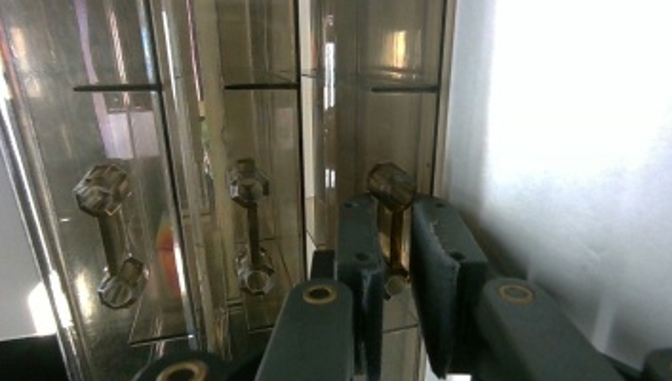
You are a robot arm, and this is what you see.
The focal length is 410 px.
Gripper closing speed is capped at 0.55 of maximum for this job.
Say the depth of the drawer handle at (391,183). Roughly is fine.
about 9 cm
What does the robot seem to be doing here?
It looks to be gripping a handle on a clear plastic drawer unit, likely to open or close a drawer.
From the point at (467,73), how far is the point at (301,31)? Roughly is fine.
about 4 cm
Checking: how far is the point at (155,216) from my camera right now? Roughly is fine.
about 10 cm
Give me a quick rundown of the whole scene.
A dark two-fingered gripper reaches in from the bottom of the view toward a smoky, see-through plastic unit. The unit has three faceted clear handles in a row, and the gripper fingers are on either side of the rightmost one. A bright, pale surface fills the right side.
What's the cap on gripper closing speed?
0.55 of maximum
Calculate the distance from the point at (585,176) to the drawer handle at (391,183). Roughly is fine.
about 4 cm
